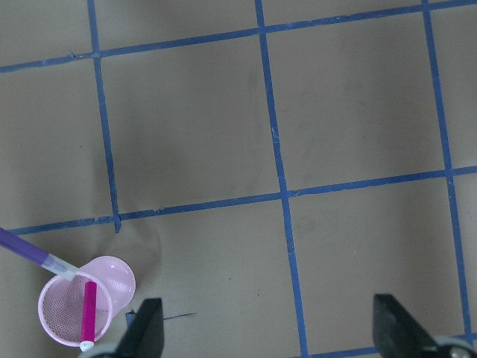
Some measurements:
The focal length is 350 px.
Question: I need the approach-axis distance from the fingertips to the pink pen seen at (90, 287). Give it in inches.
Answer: About 10.7 inches

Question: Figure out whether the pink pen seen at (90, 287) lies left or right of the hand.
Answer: Left

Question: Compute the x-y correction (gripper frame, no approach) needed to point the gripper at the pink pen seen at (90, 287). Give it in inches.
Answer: Left: 8.1 inches, down: 4.4 inches

